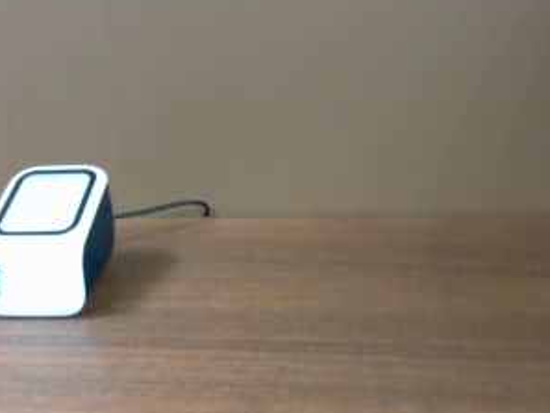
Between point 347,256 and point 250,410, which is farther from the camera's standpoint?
point 347,256

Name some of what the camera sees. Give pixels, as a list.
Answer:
- thin cable (165, 206)

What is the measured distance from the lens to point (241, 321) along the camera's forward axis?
0.465 meters

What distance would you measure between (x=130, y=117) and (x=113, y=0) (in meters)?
0.113

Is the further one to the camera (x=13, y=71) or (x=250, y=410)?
(x=13, y=71)

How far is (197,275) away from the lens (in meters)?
0.538

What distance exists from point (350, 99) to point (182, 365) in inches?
12.28

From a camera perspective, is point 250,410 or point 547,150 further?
point 547,150

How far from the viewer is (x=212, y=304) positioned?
49.0 cm

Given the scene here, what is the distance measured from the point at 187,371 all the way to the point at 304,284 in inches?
5.59

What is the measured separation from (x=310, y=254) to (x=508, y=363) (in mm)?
212

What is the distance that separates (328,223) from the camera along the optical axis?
2.056ft

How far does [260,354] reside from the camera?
42.6 cm

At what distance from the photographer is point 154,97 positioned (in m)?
0.607

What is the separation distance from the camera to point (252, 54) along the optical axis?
0.584 m

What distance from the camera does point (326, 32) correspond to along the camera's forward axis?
0.570 m

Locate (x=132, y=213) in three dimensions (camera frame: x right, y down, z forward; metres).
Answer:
(-0.156, 0.009, 0.660)

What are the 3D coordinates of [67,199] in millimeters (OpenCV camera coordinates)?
(-174, -6, 508)
